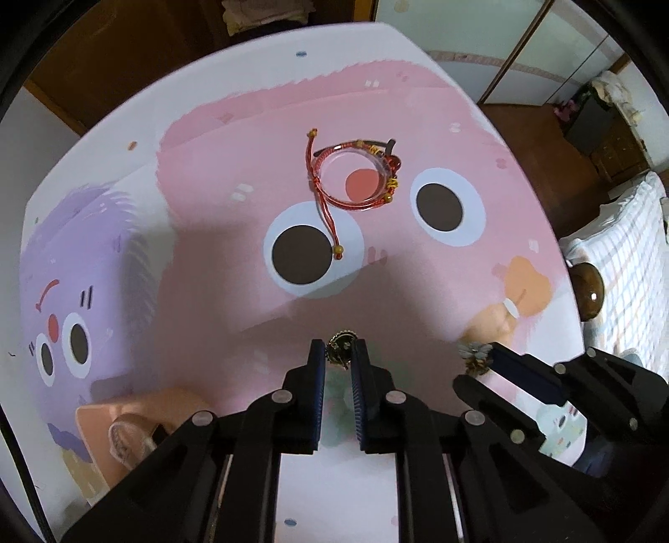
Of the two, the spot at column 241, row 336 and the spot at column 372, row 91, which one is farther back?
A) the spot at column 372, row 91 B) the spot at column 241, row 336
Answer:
A)
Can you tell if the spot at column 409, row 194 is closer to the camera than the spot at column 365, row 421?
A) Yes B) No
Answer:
B)
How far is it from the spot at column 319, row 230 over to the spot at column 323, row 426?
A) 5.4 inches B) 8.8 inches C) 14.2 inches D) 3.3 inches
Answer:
A)
